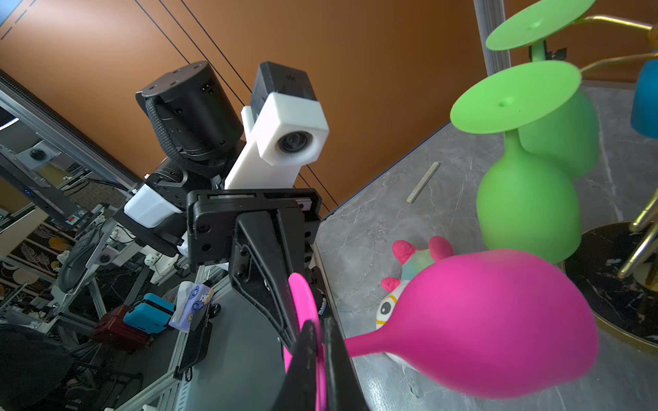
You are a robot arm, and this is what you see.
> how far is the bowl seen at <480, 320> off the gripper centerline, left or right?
Roughly 8.3 cm to the right for the bowl seen at <480, 320>.
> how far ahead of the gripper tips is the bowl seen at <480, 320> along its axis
Looks like 1.7 cm.
